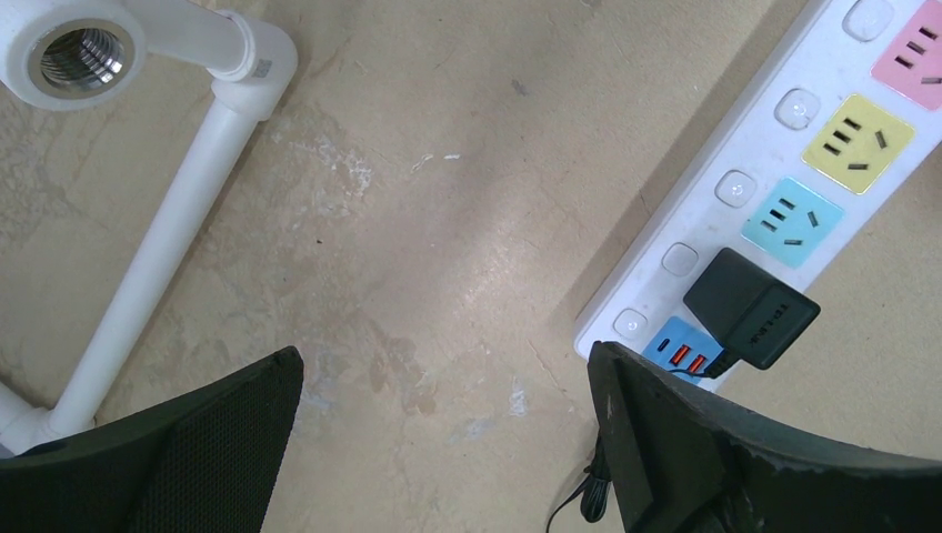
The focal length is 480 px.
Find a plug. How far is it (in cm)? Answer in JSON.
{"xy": [750, 310], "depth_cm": 19.0}
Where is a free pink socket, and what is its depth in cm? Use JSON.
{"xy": [908, 69], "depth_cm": 20.1}
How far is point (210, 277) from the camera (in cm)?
33.0
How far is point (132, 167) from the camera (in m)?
0.32
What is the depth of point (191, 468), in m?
0.09
